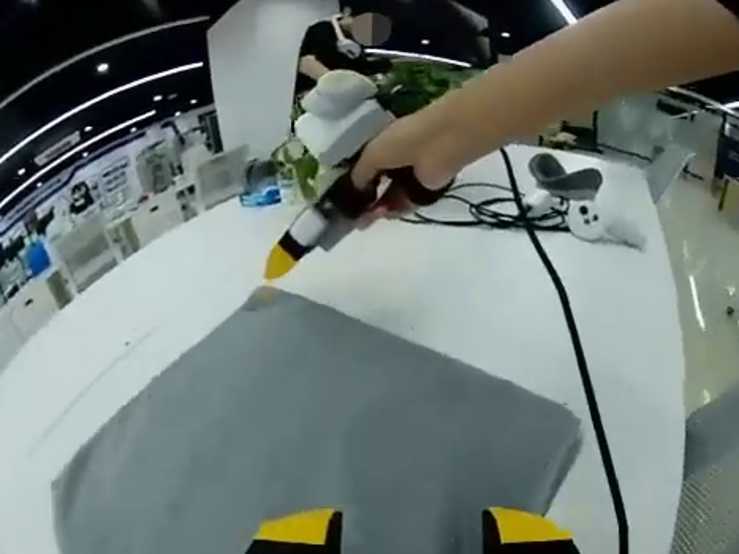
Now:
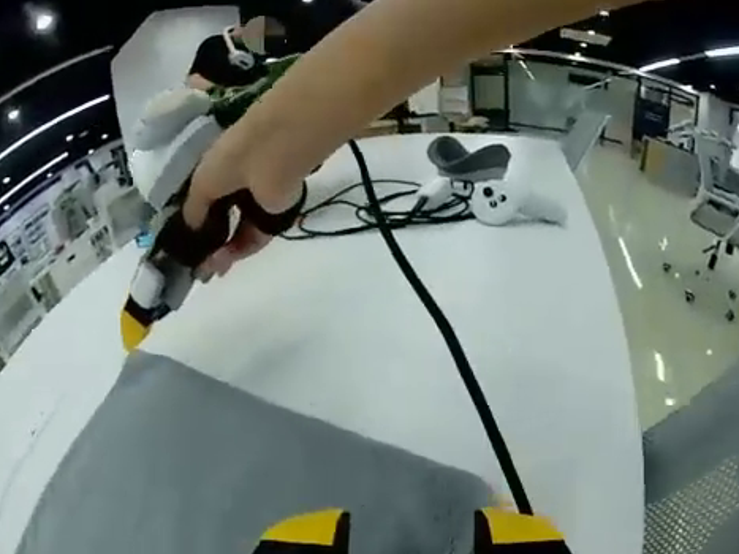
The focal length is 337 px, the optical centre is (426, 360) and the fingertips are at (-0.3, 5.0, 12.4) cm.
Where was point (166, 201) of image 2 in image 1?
[337, 163]
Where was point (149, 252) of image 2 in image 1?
[314, 202]
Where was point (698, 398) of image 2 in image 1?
[726, 393]
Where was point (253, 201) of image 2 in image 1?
[414, 177]
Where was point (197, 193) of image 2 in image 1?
[366, 162]
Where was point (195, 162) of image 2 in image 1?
[368, 137]
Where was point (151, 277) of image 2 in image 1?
[316, 221]
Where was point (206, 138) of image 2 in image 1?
[378, 120]
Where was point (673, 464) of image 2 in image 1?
[707, 445]
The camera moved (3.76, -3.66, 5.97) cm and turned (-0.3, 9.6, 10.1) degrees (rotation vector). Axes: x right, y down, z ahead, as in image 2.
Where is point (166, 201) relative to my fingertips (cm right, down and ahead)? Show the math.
Same point in image 1: (337, 163)
Lens distortion: too large to triangulate
Estimated depth ≈ 14.5 cm
Right of the camera ≈ -16.2 cm
Down from the camera ≈ -9.9 cm
Offset = (right, down, depth) - fingertips = (-16.2, -9.9, 14.5) - (-0.3, 5.0, 12.4) = (-15.9, -14.9, 2.1) cm
Between the fingers? no
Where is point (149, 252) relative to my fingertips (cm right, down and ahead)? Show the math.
Same point in image 1: (314, 202)
Lens distortion: too large to triangulate
Estimated depth ≈ 15.5 cm
Right of the camera ≈ -18.0 cm
Down from the camera ≈ -7.0 cm
Offset = (right, down, depth) - fingertips = (-18.0, -7.0, 15.5) - (-0.3, 5.0, 12.4) = (-17.7, -12.0, 3.1) cm
Between the fingers? no
